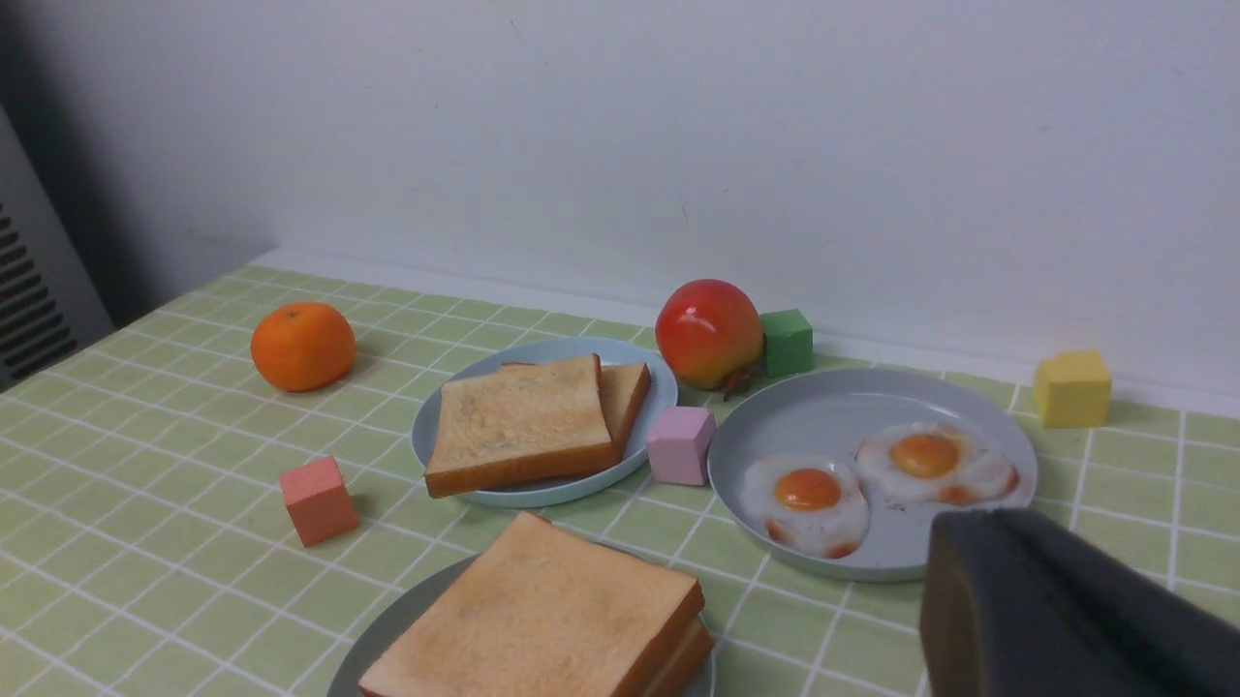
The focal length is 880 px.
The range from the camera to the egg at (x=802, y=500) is 51.2 cm.
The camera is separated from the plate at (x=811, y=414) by 59.1 cm.
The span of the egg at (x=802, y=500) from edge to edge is 7.6 cm.
